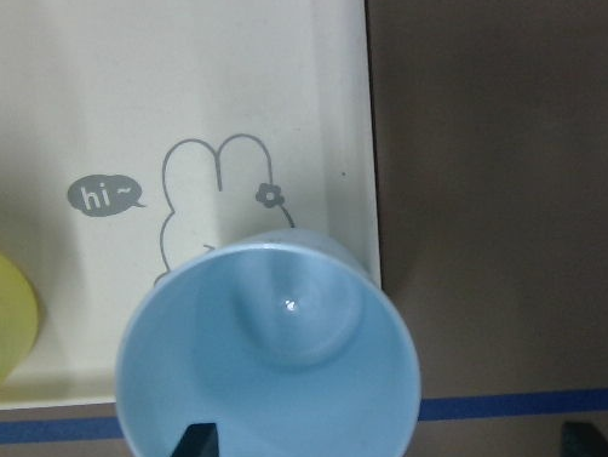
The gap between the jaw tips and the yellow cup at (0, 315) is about 14.4 centimeters.
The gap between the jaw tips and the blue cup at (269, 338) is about 7.0 centimeters.
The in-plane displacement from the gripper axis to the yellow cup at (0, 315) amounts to 13.7 centimeters to the left and 2.4 centimeters up.
